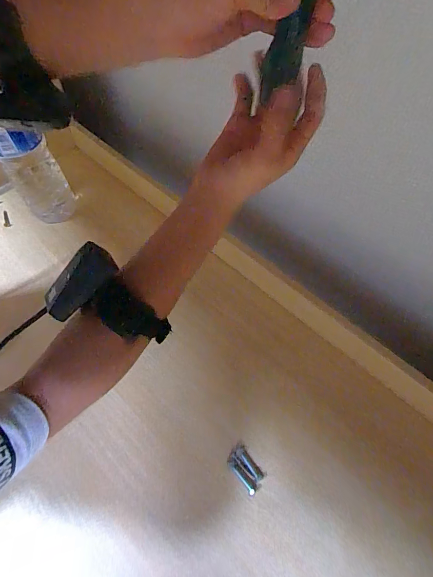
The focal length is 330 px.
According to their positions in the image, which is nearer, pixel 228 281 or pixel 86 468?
pixel 86 468

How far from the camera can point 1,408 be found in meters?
0.262

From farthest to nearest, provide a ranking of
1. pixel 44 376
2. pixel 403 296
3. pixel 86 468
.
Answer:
pixel 403 296
pixel 86 468
pixel 44 376

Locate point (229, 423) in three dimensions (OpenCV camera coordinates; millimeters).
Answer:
(18, 194, 479)

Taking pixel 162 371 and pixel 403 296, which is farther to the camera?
pixel 403 296

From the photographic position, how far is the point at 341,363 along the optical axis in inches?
20.60

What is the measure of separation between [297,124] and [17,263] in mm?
558

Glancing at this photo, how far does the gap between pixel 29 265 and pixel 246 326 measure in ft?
1.353

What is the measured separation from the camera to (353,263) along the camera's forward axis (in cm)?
60.5

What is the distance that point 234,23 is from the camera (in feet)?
0.828

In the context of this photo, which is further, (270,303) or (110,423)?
(270,303)

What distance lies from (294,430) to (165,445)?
183 mm

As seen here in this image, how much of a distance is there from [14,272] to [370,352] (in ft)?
2.063

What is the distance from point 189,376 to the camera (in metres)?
0.508

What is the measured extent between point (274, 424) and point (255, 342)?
0.126 metres

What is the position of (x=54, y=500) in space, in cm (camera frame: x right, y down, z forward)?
(-20.5, 26.9, 42.4)

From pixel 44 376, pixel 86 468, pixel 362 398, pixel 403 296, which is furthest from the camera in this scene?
pixel 403 296

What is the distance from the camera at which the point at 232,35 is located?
268 mm

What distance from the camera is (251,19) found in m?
0.251

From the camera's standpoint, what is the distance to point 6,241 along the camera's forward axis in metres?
0.650

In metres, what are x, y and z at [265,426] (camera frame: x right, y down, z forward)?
(0.070, 0.197, 0.478)

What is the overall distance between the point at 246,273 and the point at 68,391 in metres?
0.375

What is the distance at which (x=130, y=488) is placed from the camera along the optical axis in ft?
1.394
